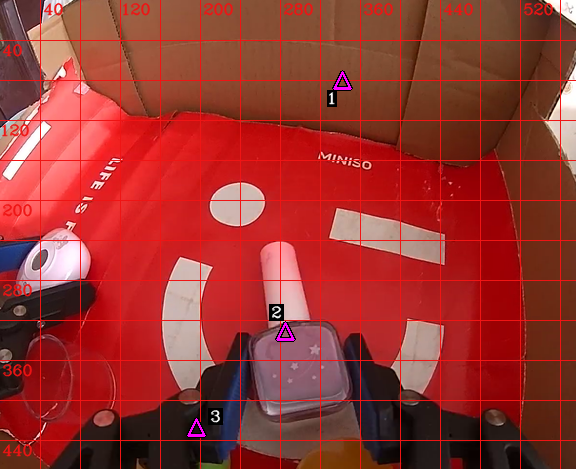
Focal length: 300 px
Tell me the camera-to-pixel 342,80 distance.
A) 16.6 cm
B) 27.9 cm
A)
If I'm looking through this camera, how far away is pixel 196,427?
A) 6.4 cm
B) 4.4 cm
A)
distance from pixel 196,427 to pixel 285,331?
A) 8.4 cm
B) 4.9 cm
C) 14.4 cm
B)
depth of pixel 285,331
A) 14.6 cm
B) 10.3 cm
B)
